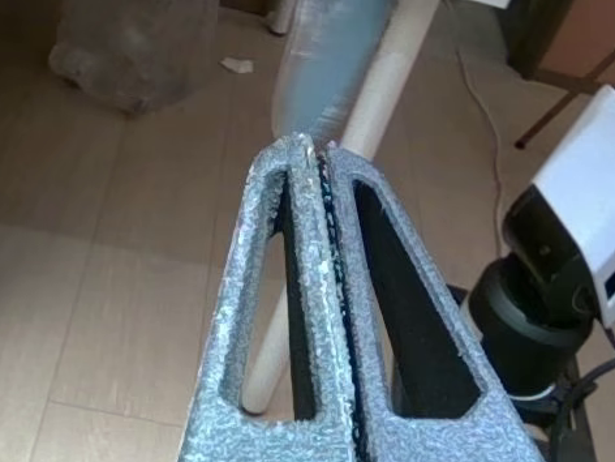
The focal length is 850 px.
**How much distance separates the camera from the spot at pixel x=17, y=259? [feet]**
4.2 feet.

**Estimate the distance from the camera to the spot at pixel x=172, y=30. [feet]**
5.0 feet.

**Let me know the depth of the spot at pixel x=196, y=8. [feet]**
5.0 feet.

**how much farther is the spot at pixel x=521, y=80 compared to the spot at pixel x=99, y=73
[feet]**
2.1 feet.

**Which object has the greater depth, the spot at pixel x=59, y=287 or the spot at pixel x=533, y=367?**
The spot at pixel x=59, y=287.

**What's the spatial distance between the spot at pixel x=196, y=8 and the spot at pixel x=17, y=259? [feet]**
1.8 feet.

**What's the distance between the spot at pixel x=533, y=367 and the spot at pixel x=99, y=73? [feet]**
3.7 feet.

